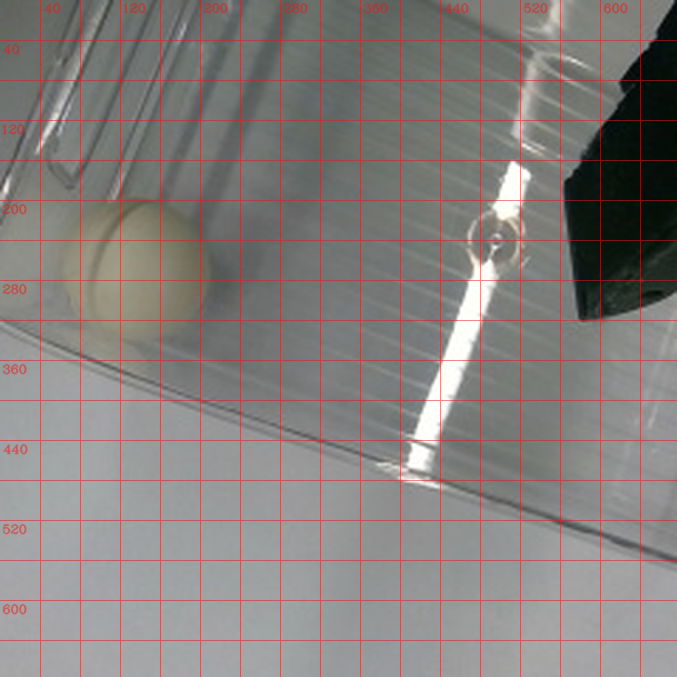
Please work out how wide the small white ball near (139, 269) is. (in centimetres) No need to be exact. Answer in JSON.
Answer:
{"value_cm": 4}
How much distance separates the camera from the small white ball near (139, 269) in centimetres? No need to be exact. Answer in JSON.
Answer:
{"value_cm": 16}
